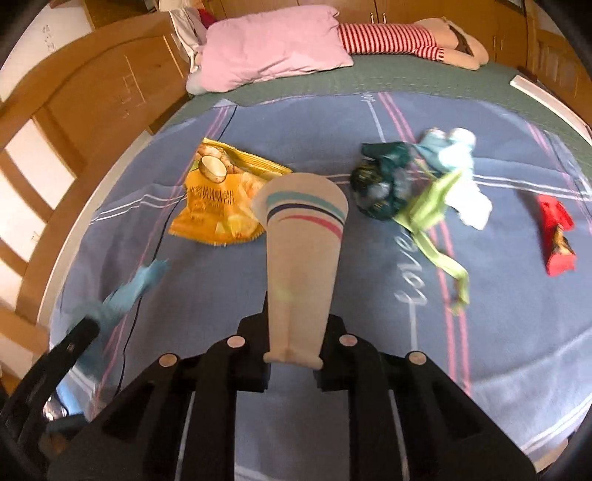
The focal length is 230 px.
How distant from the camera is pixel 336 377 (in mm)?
62

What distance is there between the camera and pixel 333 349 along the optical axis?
73 mm

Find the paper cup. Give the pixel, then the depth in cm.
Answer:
(303, 259), 7.5 cm

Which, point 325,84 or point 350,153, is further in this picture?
point 325,84

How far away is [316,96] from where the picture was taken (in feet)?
1.352

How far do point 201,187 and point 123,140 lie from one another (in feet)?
1.791

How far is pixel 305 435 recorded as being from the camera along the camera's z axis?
12.0 centimetres

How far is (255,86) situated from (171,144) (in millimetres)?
326

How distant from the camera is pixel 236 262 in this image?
0.221 meters

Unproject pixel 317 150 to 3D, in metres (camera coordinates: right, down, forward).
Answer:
(0.034, -0.122, 0.294)

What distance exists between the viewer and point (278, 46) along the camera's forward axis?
1.693 ft

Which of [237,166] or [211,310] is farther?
[237,166]

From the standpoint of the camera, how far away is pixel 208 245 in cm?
24.2

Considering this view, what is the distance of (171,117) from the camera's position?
26.21 inches

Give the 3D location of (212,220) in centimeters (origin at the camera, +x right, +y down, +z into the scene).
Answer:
(-7.7, -1.9, 21.0)

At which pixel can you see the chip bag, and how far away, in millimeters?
[218,202], 215 millimeters

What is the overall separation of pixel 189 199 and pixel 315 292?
186mm

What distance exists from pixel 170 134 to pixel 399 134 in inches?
20.40

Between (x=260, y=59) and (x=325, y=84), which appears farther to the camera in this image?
(x=260, y=59)

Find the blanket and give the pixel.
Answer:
[333, 296]
